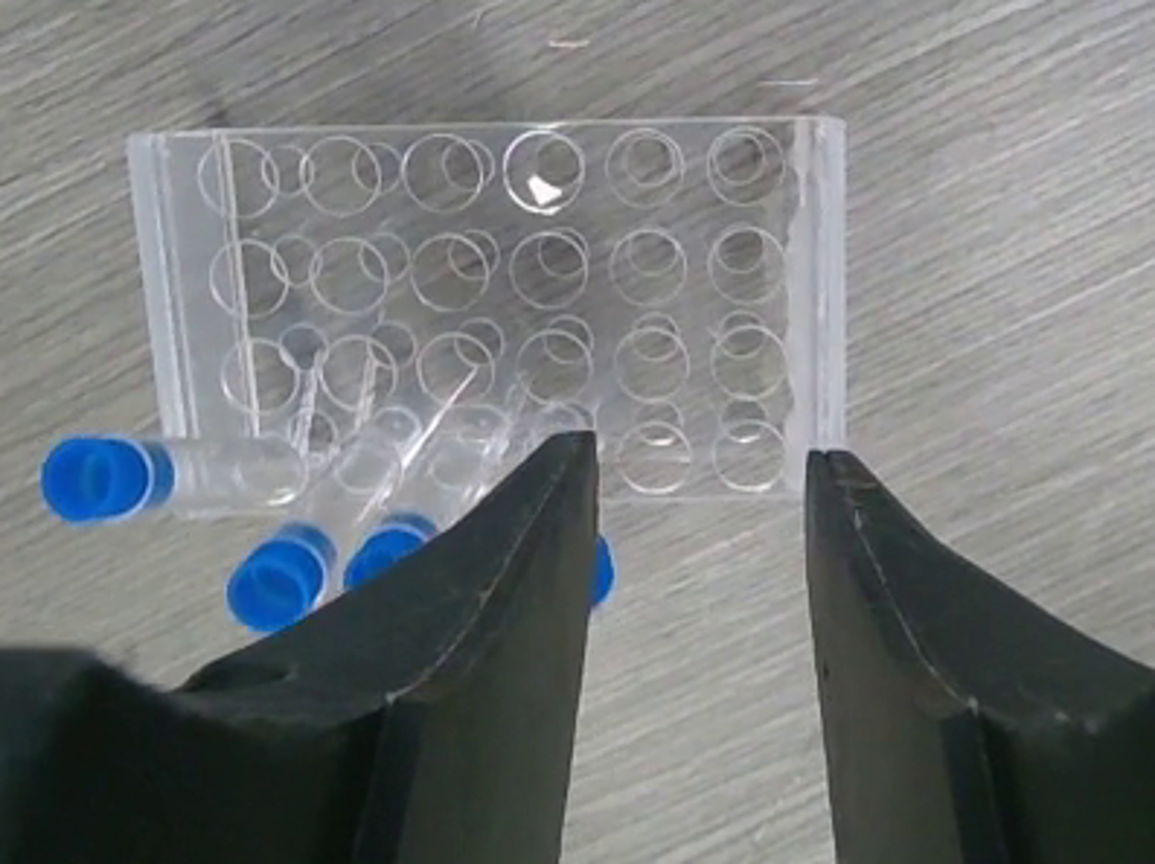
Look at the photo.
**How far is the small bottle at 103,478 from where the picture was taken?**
0.168 m

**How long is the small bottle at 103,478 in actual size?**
0.039 m

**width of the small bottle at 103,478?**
0.012 m

